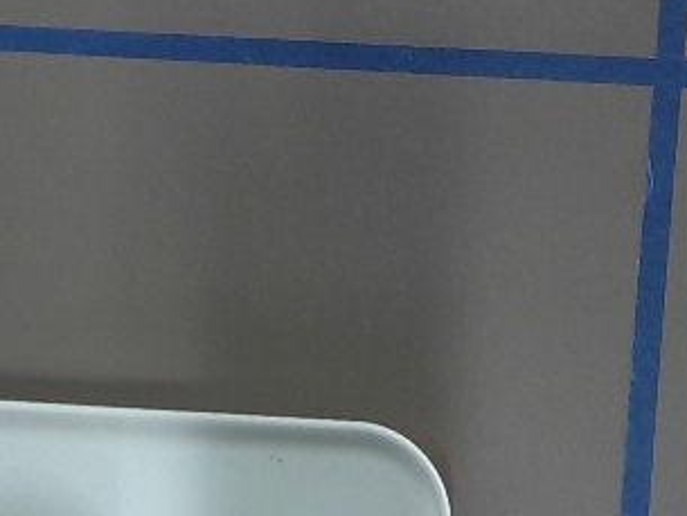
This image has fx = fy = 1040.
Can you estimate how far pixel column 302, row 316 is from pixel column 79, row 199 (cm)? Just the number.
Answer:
9.7
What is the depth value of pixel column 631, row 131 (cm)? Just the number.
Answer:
36.8
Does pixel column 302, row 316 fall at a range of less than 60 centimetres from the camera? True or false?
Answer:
True
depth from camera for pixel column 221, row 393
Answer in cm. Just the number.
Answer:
39.5
